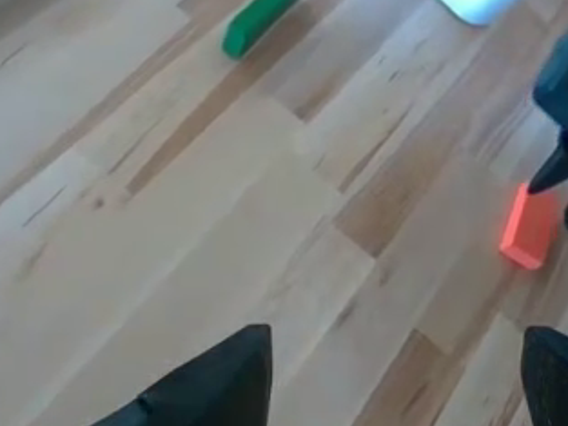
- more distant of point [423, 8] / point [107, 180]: point [423, 8]
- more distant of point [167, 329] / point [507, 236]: point [507, 236]
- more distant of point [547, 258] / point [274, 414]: point [547, 258]
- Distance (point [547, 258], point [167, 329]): 27 cm
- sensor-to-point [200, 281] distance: 34 cm
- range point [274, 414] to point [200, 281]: 9 cm
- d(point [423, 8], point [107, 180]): 28 cm
